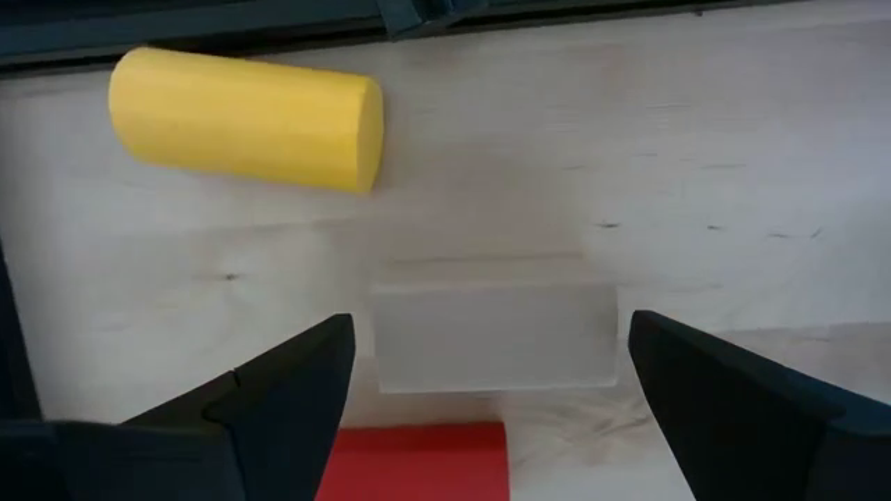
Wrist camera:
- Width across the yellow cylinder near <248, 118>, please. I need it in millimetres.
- About 29 millimetres
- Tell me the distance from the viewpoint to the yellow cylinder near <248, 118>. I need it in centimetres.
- About 10.9 centimetres
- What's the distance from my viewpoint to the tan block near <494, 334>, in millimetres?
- About 120 millimetres
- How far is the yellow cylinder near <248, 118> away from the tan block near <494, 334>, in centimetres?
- About 8.2 centimetres
